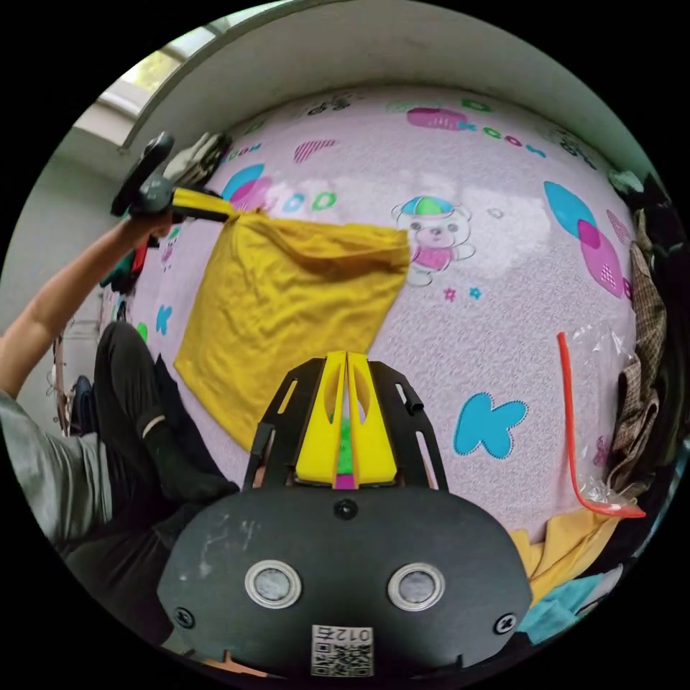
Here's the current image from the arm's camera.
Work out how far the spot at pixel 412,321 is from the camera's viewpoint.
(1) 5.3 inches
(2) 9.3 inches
2

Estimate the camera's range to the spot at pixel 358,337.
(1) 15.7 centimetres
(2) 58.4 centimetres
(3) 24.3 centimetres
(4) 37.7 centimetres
3

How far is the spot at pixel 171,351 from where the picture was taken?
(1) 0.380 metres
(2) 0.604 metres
1

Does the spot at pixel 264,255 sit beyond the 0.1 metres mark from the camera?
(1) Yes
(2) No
1

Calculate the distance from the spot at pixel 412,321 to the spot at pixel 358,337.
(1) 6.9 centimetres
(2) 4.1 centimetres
1

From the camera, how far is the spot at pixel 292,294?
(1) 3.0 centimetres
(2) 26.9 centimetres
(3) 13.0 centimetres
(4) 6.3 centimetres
2

